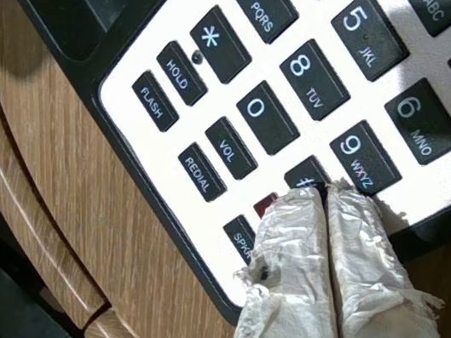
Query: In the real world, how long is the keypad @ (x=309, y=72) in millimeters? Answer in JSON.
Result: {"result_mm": 15}
